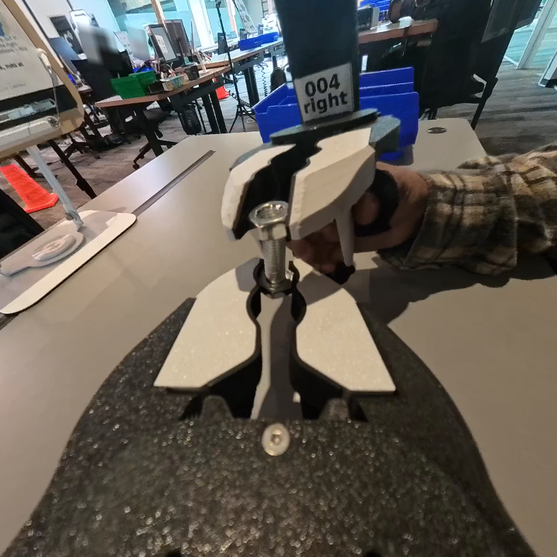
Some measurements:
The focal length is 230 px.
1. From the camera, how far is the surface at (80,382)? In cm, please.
22.1 cm.
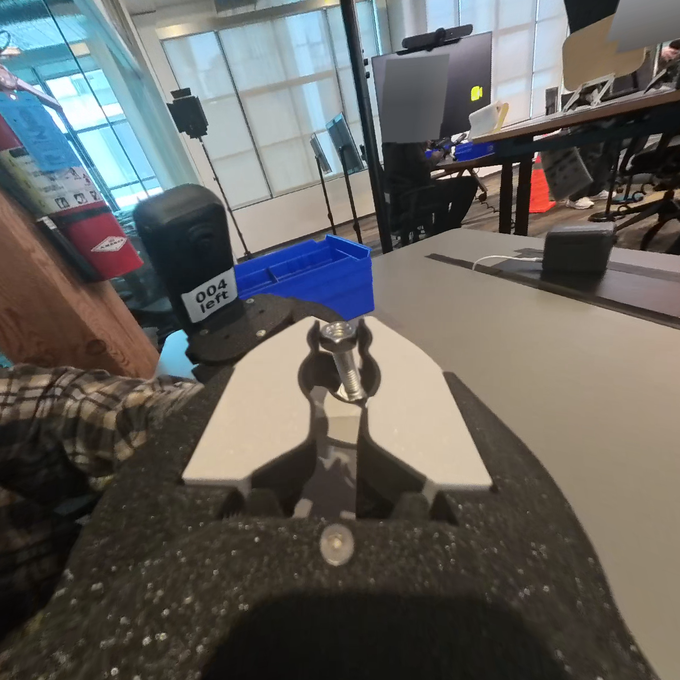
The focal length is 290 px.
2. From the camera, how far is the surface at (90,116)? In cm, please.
358.4 cm.
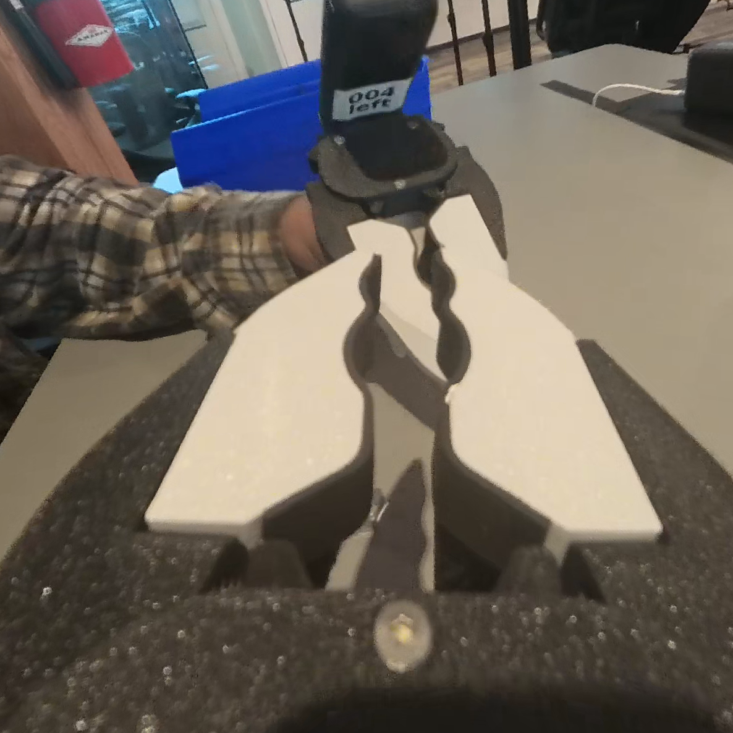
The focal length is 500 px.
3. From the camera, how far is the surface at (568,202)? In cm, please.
39.2 cm.
